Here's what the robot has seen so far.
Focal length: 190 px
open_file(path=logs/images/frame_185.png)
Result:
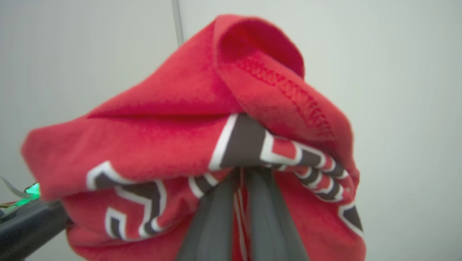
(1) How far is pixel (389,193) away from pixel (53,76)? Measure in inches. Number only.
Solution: 36.6
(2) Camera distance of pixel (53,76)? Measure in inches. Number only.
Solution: 20.2
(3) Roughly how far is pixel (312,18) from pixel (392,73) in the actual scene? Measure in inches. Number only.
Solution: 8.7
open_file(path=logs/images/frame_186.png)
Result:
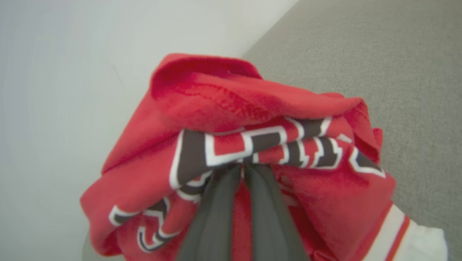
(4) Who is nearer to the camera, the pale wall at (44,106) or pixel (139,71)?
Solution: pale wall at (44,106)
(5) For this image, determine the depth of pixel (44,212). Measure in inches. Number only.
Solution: 12.9
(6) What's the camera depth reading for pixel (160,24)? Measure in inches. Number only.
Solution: 14.0
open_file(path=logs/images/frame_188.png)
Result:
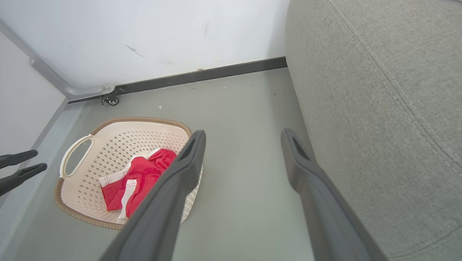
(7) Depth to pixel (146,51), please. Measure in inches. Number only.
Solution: 25.1
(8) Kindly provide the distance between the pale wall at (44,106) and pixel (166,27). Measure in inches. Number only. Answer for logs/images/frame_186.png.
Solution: 9.6
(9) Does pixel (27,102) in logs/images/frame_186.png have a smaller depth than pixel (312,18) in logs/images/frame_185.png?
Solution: Yes.
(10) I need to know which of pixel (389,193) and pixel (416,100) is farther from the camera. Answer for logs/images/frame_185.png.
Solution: pixel (389,193)
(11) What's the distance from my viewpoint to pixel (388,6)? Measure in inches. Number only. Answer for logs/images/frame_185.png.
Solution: 14.4
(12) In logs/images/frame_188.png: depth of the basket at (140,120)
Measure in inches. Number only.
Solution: 18.7
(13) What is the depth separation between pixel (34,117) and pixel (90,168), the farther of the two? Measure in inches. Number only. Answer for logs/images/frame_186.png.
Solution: 3.4
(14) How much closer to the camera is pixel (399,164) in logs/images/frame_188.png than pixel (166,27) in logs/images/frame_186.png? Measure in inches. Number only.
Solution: 7.9
